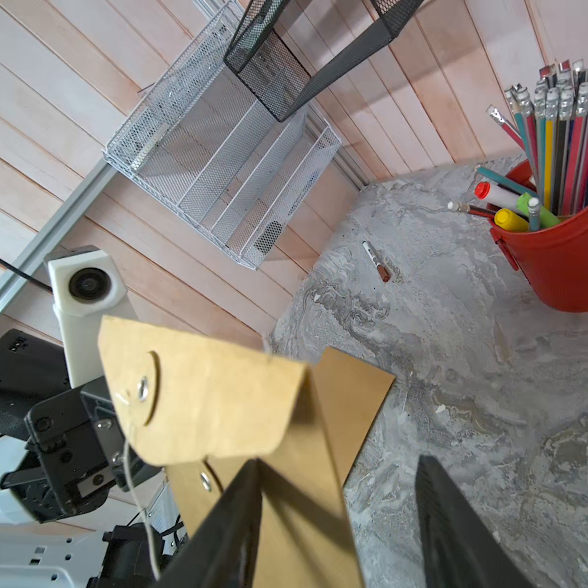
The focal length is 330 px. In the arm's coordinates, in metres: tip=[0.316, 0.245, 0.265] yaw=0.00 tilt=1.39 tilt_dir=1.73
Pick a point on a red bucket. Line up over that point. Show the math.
Red bucket: at (578, 260)
Going straight down, the gripper lands at: (344, 477)
Offset right in the image ≈ 0.106 m
Offset up in the image ≈ 0.189 m
Image right, in the arm's axes = (cos(yaw), sin(yaw)) = (cos(0.00), sin(0.00)) = (1.000, 0.000)
Image up, in the arm's axes = (-sin(yaw), cos(yaw)) = (0.000, 1.000)
Move = offset right × image right + offset up × image up = 0.106 × (1.000, 0.000) + 0.189 × (0.000, 1.000) = (0.106, 0.189) m
Goal = tip + move = (0.316, 0.245) + (0.106, 0.189) = (0.422, 0.434) m
Length of the move = √(0.106² + 0.189²) = 0.217 m
Lined up before moving (within 0.02 m)? 0.217 ≥ 0.02, so no
